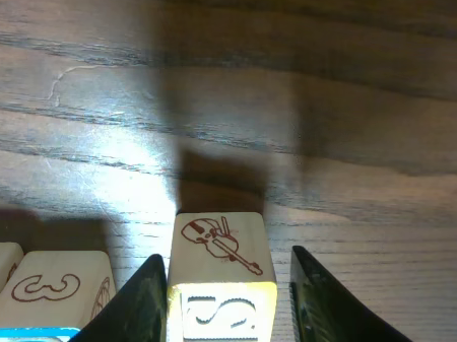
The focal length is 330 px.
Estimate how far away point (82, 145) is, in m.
0.099
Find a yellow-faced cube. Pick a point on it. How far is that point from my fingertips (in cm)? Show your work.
Where the fingertips would meet: pixel (218, 278), depth ≈ 9.5 cm
Yellow-faced cube: pixel (220, 270), depth ≈ 8.9 cm
Ahead = object depth - fingertip depth = 8.9 - 9.5 = -0.6 cm
Right of the fingertips ≈ 0.1 cm
Down from the fingertips ≈ -0.4 cm
Straight-line distance = sqrt(ahead^2 + right^2 + down^2) = sqrt((-0.6)^2 + 0.1^2 + (-0.4)^2) = 0.7 cm
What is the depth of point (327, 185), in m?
0.109
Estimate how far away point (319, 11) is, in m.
0.084
